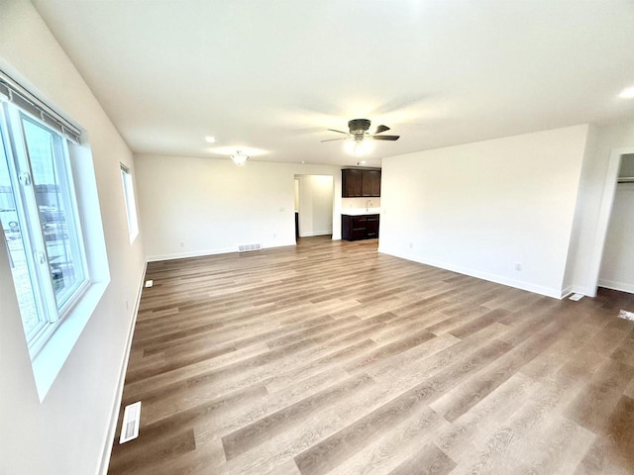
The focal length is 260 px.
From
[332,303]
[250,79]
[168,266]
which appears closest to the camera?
[250,79]

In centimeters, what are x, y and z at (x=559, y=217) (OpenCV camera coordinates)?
(340, -29, 365)

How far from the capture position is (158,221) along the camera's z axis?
19.1ft

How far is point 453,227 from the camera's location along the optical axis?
4969 mm

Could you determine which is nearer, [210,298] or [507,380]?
[507,380]

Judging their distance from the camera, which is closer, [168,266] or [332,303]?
[332,303]

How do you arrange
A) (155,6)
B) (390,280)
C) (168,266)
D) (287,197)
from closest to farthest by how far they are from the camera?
(155,6) → (390,280) → (168,266) → (287,197)

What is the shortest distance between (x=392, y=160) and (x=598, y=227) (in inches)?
143

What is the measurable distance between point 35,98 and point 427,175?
5476mm

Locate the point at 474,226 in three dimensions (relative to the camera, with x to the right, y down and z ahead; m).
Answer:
(2.80, -0.20, 4.63)

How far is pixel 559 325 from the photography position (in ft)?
9.89

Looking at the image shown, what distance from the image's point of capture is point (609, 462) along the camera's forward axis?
151cm

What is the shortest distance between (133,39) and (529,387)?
12.0ft

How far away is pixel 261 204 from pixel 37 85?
573cm

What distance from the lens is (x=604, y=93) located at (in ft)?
7.66

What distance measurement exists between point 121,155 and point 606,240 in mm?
7500

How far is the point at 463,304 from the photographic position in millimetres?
3574

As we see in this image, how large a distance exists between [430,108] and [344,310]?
2.55m

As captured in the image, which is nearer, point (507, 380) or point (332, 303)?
point (507, 380)

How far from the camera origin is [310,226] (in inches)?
356

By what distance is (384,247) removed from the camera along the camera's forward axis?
6.57m

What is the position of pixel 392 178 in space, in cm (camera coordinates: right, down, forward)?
(178, -138, 610)

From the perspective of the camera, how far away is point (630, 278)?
4.01 metres
